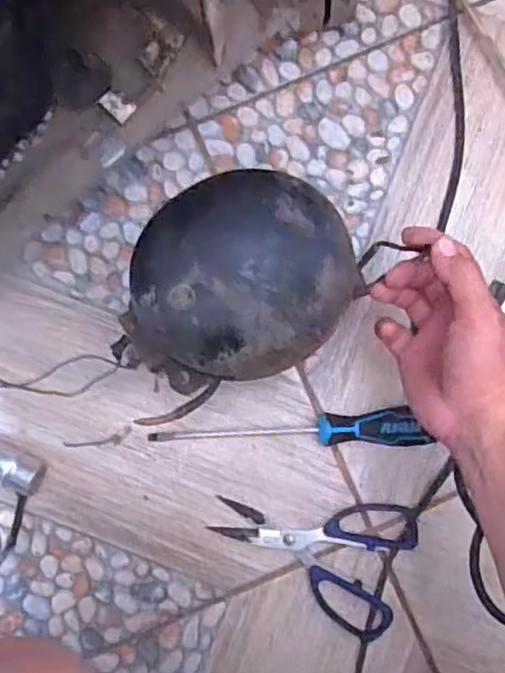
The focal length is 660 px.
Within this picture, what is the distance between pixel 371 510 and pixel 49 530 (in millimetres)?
284

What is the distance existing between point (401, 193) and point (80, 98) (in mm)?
292

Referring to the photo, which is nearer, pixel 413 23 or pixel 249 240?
pixel 249 240

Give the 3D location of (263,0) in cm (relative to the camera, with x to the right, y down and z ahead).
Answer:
(0.9, -26.0, 51.5)

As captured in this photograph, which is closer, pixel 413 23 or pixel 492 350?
pixel 492 350

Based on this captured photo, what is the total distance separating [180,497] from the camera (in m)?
0.585

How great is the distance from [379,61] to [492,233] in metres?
0.193

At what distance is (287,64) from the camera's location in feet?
2.032

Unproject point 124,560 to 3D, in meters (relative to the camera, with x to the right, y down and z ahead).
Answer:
(-0.112, 0.197, 0.583)

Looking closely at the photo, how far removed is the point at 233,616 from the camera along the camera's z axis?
57.7 cm

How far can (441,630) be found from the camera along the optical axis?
1.889 ft

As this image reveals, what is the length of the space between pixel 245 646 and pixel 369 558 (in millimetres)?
132

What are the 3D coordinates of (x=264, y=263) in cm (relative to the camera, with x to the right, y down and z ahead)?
(0.8, -4.7, 42.5)

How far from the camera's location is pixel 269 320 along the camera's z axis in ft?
1.396

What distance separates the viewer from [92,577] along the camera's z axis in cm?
58.1

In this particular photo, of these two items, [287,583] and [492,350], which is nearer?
[492,350]

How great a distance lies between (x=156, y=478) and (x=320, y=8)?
0.433 m

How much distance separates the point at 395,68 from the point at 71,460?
467 mm

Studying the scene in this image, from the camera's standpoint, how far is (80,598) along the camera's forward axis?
58.0cm

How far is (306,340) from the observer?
0.433m

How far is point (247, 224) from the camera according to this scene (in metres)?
0.428
